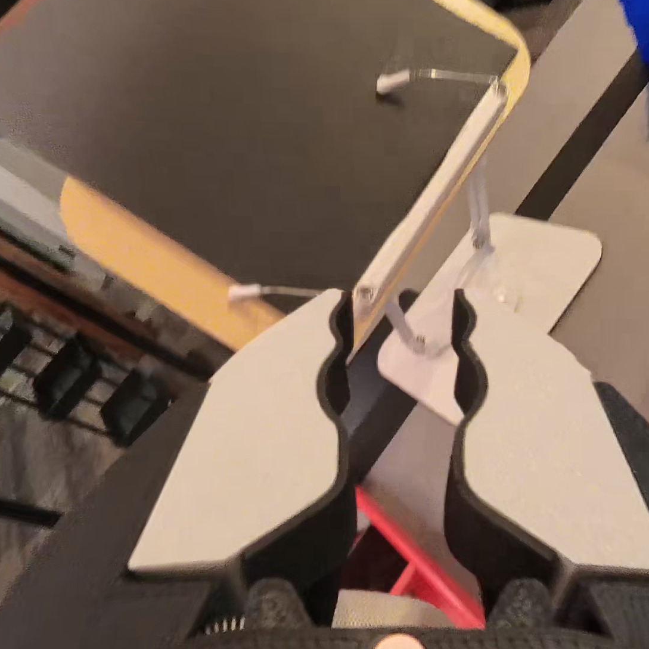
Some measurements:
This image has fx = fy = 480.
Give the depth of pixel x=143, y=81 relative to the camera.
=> Around 0.402 m.
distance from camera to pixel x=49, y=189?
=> Somewhere near 3.880 m.
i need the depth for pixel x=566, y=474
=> I'd estimate 0.068 m.
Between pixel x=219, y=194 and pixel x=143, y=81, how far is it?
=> They're about 0.119 m apart.
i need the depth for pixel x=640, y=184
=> It's about 0.428 m away.
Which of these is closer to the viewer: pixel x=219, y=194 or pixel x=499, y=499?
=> Pixel x=499, y=499 is in front.
